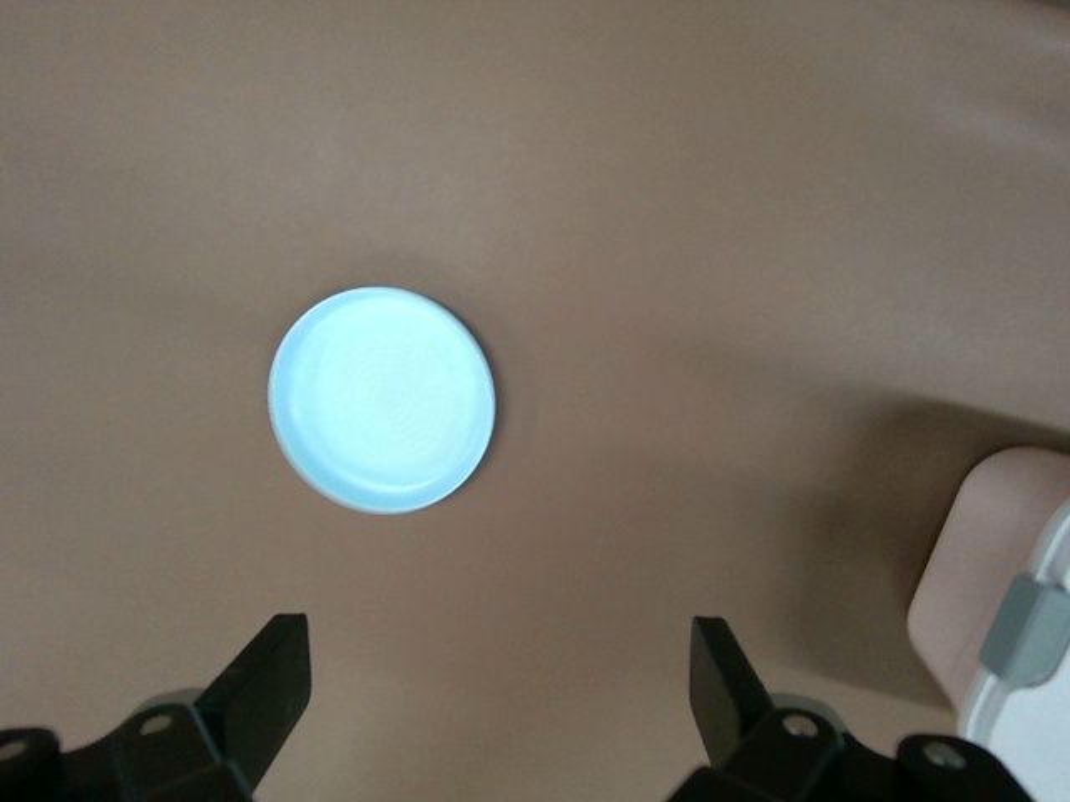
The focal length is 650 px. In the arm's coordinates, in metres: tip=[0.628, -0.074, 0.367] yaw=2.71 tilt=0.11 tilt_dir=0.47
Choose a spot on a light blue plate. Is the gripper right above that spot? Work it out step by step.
Light blue plate: pixel (380, 388)
Going straight down, the gripper lands at: (558, 406)
Offset right in the image ≈ -0.147 m
Offset up in the image ≈ 0.016 m
Image right, in the arm's axes = (cos(yaw), sin(yaw)) = (cos(2.71), sin(2.71)) = (-0.908, 0.418)
Image up, in the arm's axes = (-sin(yaw), cos(yaw)) = (-0.418, -0.908)
Move = offset right × image right + offset up × image up = -0.147 × (-0.908, 0.418) + 0.016 × (-0.418, -0.908) = (0.127, -0.076) m
Target = tip + move = (0.628, -0.074) + (0.127, -0.076) = (0.755, -0.150) m
Distance to move = √(0.127² + (-0.076)²) = 0.148 m
Lined up (within 0.02 m)? 0.148 ≥ 0.02, so no
